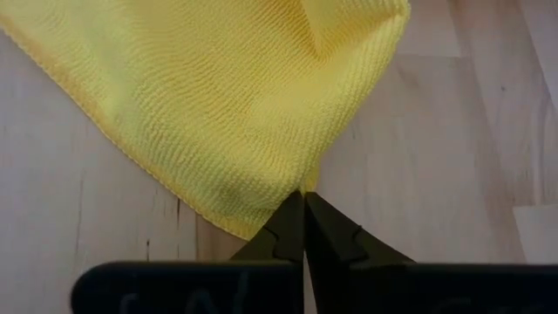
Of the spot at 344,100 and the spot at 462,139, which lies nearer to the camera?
spot at 344,100

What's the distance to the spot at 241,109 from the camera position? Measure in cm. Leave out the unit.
12.6

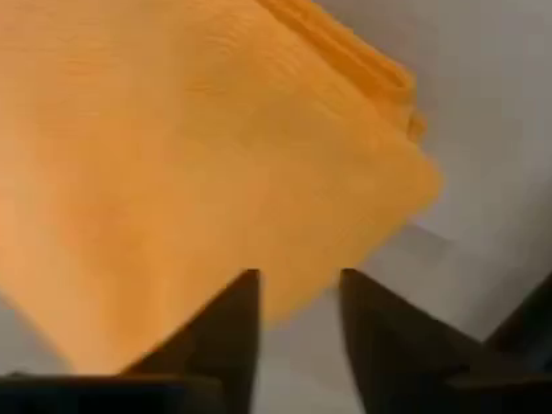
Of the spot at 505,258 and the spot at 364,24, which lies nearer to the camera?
spot at 364,24

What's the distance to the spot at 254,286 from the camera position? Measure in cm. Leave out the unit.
9.1

